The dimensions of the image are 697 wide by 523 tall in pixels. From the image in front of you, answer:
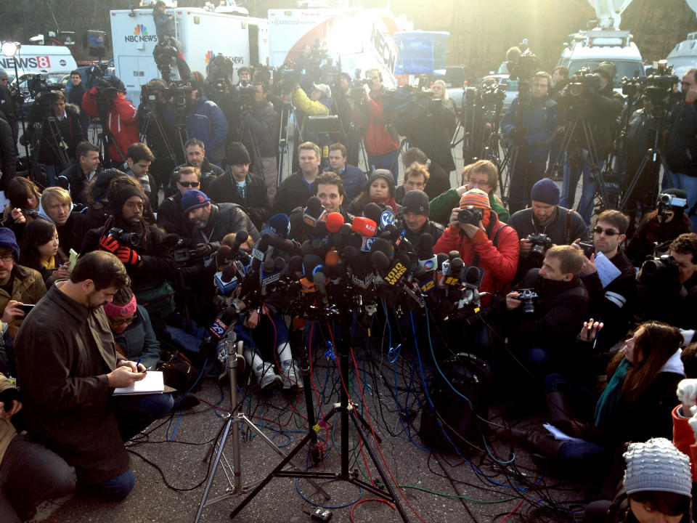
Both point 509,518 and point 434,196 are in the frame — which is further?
point 434,196

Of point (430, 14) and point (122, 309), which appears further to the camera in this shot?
point (430, 14)

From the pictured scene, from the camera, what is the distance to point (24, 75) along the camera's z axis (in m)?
12.1

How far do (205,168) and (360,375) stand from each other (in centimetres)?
347

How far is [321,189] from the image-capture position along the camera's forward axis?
4.35 m

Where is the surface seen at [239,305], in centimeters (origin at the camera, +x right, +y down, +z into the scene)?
(-55, 22, 289)

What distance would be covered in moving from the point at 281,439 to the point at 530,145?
5.10 metres

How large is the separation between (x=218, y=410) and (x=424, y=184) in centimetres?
274

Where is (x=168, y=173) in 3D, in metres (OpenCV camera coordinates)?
(-2.33, -1.13, 7.50)

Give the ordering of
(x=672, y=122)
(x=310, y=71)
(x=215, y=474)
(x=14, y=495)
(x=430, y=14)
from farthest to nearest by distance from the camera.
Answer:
1. (x=430, y=14)
2. (x=310, y=71)
3. (x=672, y=122)
4. (x=215, y=474)
5. (x=14, y=495)

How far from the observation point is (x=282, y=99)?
855 centimetres

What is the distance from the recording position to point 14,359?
3.37m

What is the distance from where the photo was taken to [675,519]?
195cm

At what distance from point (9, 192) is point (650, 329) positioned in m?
4.80

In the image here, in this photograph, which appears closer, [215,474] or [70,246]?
[215,474]

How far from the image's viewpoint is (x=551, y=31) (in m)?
26.3

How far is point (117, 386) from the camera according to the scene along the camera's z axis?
9.67 ft

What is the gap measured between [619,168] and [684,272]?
3.85 metres

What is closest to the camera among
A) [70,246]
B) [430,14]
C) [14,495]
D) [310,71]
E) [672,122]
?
[14,495]

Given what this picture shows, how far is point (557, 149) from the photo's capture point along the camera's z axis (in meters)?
7.34

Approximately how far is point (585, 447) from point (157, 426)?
2571 mm

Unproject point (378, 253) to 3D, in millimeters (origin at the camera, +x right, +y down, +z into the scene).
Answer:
(129, -33, 2477)

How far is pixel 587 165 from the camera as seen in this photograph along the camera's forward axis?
7008 millimetres
